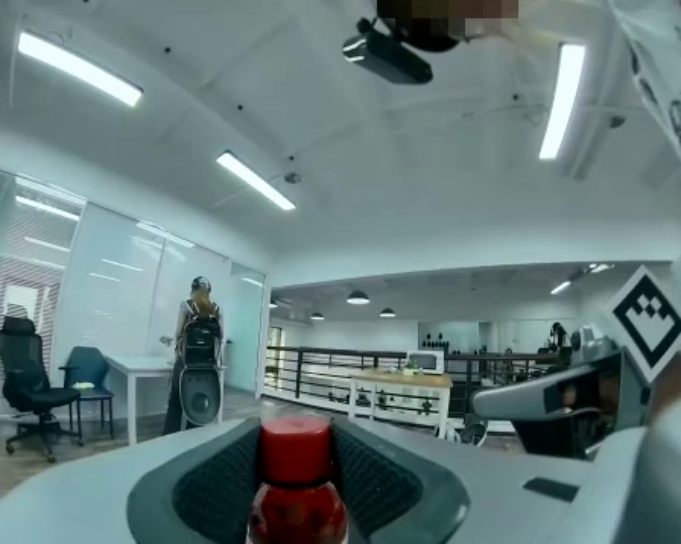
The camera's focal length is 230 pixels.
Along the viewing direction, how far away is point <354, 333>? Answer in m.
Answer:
The estimated depth of point <354, 333> from the camera is 5.36 m.
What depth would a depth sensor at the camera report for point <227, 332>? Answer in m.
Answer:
The camera depth at point <227, 332> is 4.08 m.
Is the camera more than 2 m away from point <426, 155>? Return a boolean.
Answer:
true
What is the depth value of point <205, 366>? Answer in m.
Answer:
The depth of point <205, 366> is 1.50 m.
